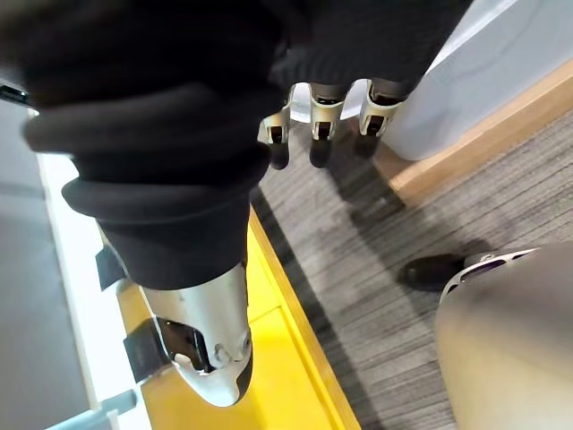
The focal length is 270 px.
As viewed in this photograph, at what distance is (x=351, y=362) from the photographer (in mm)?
609

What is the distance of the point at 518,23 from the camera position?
20.5cm

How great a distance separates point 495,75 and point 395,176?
0.162m

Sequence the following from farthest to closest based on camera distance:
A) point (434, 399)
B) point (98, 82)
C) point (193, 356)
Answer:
point (434, 399) > point (193, 356) > point (98, 82)

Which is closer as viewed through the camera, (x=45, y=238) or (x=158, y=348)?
(x=158, y=348)

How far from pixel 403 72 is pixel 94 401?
1118mm

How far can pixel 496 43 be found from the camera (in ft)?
0.720

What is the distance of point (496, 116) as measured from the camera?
363mm

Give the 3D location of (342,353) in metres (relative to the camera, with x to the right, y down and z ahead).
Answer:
(0.142, 0.294, 0.621)

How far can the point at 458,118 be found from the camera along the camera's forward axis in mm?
328

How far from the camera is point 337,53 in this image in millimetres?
65

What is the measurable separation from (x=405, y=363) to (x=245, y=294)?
1.970 feet

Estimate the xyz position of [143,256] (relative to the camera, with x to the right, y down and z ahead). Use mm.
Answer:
(-32, 7, 63)

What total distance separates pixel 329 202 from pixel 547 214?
39.5cm

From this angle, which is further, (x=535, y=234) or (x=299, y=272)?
(x=299, y=272)

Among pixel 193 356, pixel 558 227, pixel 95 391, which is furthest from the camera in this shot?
pixel 95 391

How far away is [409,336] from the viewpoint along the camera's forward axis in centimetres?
55.4

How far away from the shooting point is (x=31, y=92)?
0.046 m

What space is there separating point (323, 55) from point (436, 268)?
0.557 metres

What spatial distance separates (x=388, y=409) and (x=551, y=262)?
1.919ft

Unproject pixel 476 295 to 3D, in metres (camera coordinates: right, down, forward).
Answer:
(0.097, 0.035, 0.135)

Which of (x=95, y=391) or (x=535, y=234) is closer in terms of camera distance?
(x=535, y=234)

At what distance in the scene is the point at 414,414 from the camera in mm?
540
